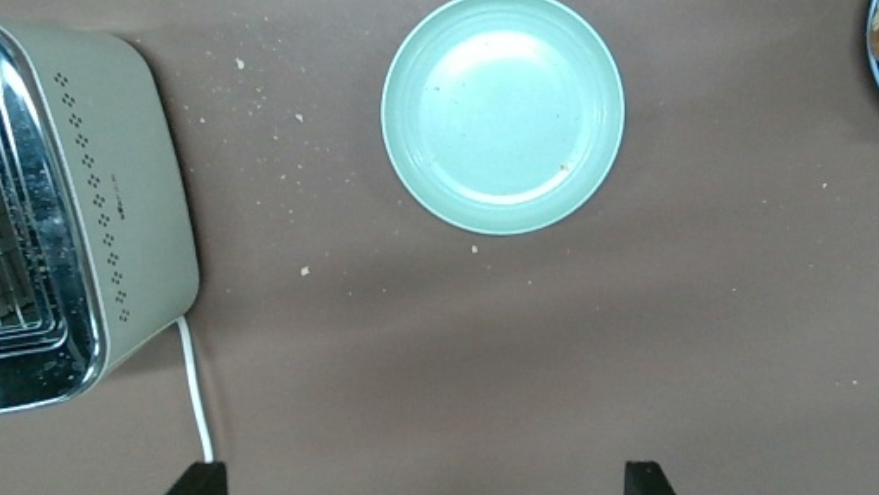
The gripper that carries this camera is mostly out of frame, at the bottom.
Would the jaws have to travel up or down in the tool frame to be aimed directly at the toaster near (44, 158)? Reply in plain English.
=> In the gripper's own frame, the vertical direction toward the toaster near (44, 158) is up.
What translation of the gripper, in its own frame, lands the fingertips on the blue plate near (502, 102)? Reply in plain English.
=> Move the gripper 0.036 m to the right, 0.126 m up and 0.410 m forward.
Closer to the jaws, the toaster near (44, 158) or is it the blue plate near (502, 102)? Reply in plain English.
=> The answer is the toaster.
